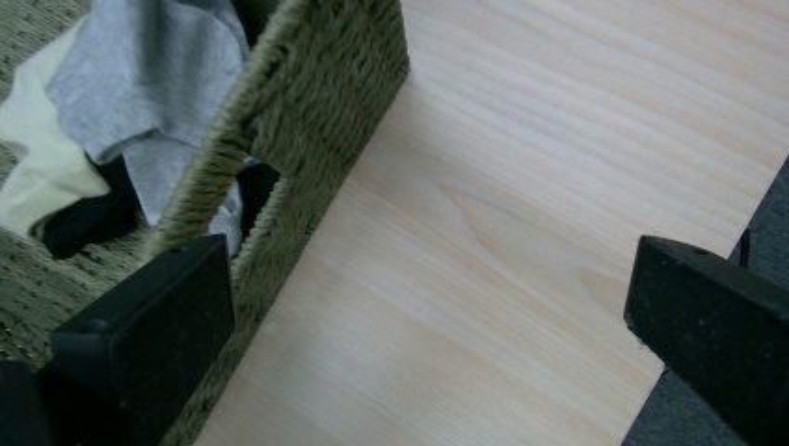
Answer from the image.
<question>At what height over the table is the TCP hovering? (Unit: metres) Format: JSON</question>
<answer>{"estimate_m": 0.110}</answer>
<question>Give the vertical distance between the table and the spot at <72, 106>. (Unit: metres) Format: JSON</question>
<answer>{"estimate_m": 0.074}</answer>
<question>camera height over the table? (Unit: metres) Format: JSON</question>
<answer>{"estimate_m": 0.223}</answer>
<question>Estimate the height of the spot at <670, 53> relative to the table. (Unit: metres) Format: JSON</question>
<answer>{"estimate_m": 0.000}</answer>
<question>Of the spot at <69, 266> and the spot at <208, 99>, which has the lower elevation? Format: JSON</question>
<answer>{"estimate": "spot at <69, 266>"}</answer>
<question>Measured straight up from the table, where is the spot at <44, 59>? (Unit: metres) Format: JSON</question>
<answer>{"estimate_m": 0.038}</answer>
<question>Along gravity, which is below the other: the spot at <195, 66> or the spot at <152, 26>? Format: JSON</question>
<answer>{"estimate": "spot at <195, 66>"}</answer>
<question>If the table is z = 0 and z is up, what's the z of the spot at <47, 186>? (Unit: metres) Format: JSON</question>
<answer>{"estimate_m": 0.032}</answer>
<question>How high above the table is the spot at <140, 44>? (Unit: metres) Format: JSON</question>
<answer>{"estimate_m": 0.074}</answer>
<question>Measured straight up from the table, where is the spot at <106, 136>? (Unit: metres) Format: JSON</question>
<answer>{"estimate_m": 0.077}</answer>
